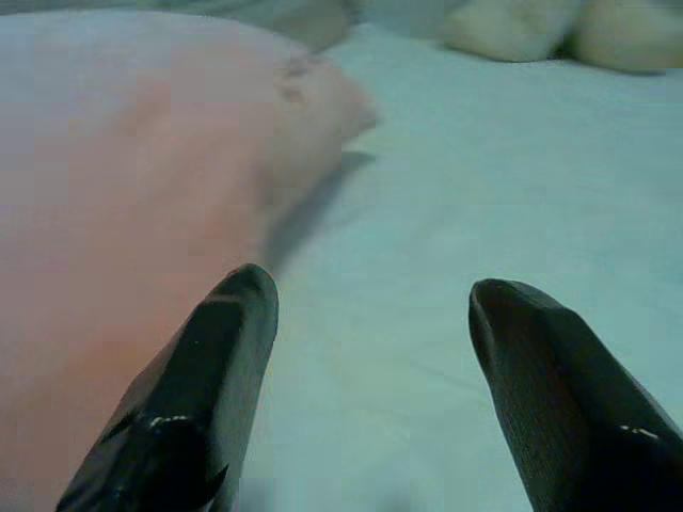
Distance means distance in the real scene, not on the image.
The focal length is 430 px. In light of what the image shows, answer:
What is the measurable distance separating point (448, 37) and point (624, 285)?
0.76 metres

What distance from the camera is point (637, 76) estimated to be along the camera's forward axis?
83.7 centimetres

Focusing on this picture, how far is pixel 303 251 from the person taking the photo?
0.28 meters

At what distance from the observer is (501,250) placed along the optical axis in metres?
0.31

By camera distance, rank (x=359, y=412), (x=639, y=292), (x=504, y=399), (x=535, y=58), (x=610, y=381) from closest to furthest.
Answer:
1. (x=610, y=381)
2. (x=504, y=399)
3. (x=359, y=412)
4. (x=639, y=292)
5. (x=535, y=58)

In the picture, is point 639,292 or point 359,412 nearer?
point 359,412

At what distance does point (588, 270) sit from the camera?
0.30m

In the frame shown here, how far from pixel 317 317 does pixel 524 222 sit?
0.20m

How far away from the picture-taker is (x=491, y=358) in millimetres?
93

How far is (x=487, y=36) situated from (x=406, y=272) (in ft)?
2.46

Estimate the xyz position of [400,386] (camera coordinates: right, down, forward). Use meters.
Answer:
(0.028, 0.065, 0.207)

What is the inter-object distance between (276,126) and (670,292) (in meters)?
0.28

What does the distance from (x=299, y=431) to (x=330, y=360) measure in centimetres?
4.2

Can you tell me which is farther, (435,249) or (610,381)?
(435,249)

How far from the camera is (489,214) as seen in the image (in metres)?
0.35

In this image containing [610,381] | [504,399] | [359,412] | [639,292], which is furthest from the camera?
[639,292]

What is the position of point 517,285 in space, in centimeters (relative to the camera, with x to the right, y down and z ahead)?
(3.8, 0.7, 9.3)

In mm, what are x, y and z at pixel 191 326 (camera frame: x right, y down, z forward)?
(-25, 12, 71)

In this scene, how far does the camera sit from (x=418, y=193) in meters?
0.37

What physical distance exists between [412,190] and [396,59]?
1.619 ft

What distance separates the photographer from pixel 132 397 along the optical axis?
6.2cm

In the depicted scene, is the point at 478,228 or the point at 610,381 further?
the point at 478,228

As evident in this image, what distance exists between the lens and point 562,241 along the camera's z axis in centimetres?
32.9
